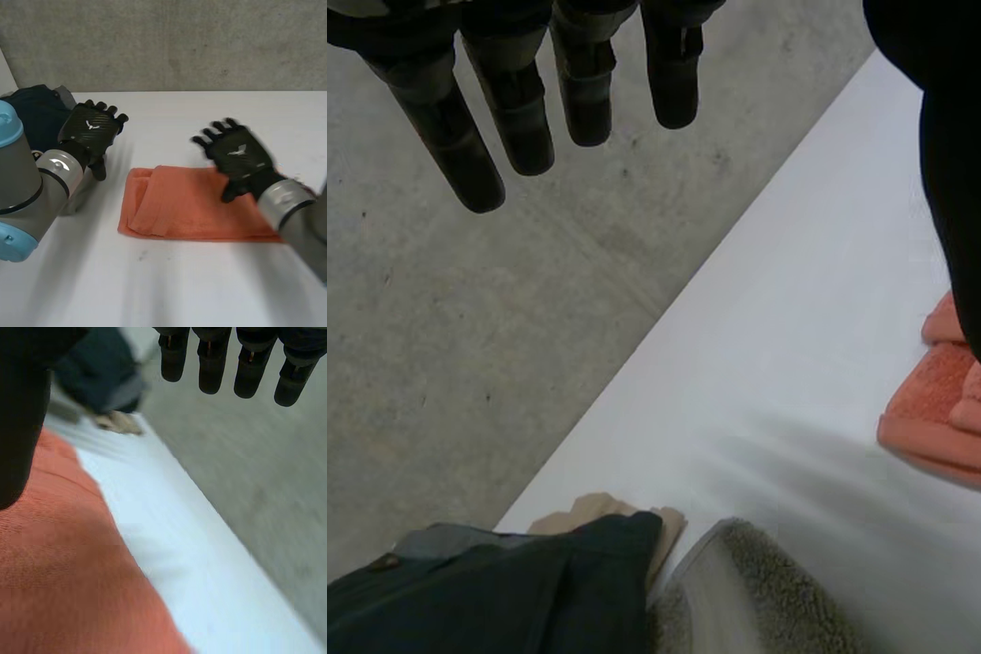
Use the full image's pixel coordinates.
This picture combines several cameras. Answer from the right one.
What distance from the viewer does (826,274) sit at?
17.00 inches

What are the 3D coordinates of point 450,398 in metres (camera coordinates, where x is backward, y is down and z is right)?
(-0.599, 0.078, -0.221)

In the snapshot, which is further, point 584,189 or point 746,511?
point 584,189

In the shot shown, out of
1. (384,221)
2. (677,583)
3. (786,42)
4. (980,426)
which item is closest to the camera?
(980,426)

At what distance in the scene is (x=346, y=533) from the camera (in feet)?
1.86

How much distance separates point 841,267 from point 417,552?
0.38m

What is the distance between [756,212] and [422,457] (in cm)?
48.7

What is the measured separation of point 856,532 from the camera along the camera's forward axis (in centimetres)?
24.6

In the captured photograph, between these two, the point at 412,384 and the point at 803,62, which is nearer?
the point at 412,384

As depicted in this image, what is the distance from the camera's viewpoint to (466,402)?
0.61m

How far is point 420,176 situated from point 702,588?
504 millimetres

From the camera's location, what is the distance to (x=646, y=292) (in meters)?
0.68

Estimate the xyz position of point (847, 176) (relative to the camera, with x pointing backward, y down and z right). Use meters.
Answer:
(-0.536, -0.155, 0.199)

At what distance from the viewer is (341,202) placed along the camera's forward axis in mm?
554

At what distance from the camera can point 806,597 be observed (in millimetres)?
223

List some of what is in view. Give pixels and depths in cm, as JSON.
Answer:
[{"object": "grey fleecy garment", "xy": [766, 606], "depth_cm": 23.6}]

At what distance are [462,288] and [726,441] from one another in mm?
364

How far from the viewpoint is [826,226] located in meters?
0.49
